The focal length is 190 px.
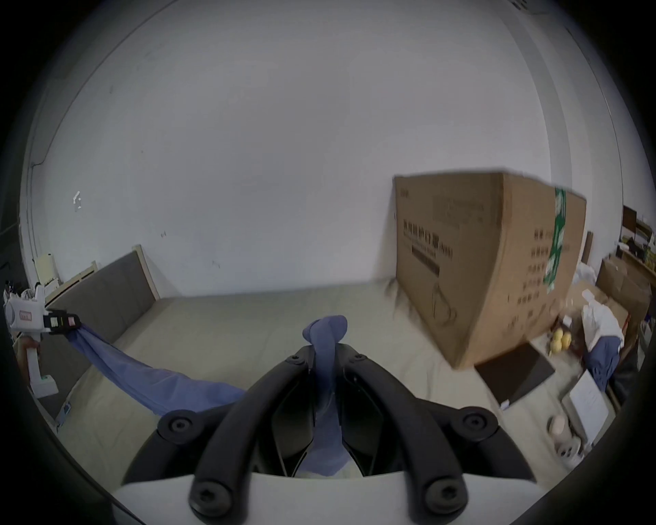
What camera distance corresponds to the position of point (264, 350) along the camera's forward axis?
540 millimetres

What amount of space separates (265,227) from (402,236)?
1.935 ft

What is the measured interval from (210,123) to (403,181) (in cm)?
87.6

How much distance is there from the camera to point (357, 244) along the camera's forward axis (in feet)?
2.997

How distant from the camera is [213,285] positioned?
0.936 metres

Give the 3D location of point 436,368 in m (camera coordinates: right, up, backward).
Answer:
(0.282, -0.276, -0.408)

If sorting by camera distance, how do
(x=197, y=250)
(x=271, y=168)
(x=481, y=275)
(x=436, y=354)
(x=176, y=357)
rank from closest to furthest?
(x=481, y=275)
(x=436, y=354)
(x=176, y=357)
(x=271, y=168)
(x=197, y=250)

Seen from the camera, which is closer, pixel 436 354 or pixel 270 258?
pixel 436 354

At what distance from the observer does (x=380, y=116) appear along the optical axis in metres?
0.685

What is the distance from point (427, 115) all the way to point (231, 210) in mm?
1042

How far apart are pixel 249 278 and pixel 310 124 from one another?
0.782 meters

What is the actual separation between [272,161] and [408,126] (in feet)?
2.105

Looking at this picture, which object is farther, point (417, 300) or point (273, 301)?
point (273, 301)

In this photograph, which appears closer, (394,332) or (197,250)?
(394,332)

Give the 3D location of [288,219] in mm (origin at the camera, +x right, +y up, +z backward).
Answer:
(-177, 197, -845)

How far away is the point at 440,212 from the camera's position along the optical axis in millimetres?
403

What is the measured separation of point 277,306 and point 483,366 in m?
0.762

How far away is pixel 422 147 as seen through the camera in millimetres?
744

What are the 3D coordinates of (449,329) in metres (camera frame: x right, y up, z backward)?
(0.302, -0.164, -0.403)

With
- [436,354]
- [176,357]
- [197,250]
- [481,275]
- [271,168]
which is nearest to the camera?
[481,275]

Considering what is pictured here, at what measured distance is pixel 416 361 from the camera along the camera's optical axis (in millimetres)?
445

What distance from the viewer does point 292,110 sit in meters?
0.660

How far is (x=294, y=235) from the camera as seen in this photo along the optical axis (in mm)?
875
